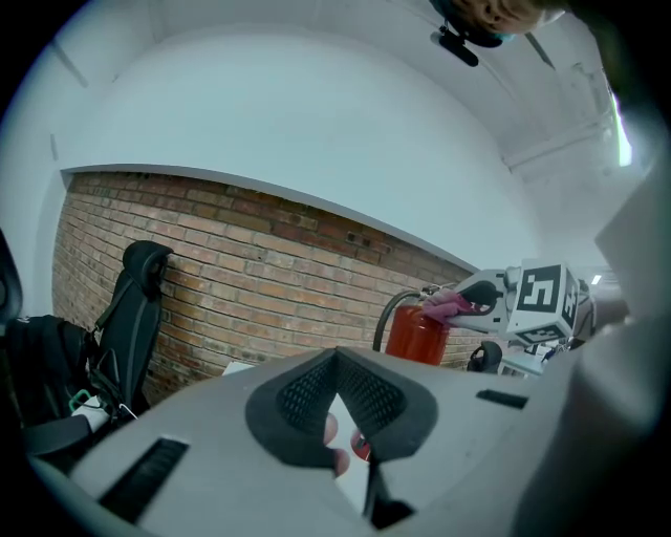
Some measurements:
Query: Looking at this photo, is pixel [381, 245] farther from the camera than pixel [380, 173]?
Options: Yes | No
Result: Yes
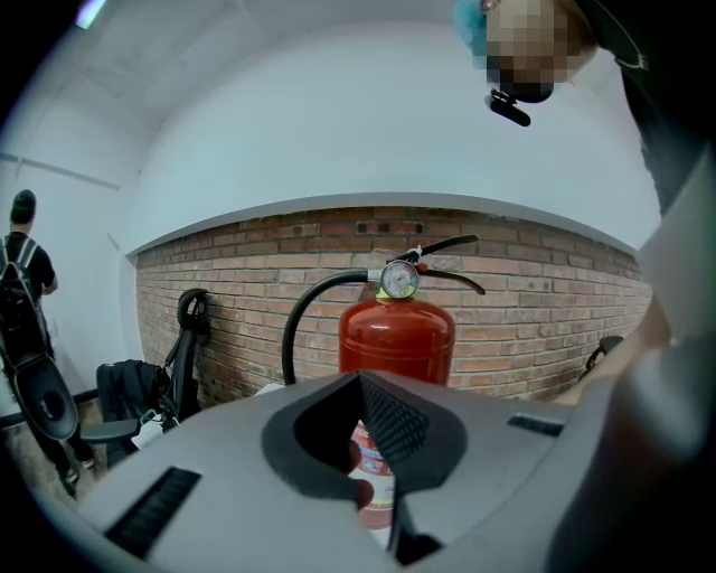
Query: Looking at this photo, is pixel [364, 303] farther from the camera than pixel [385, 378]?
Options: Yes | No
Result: Yes
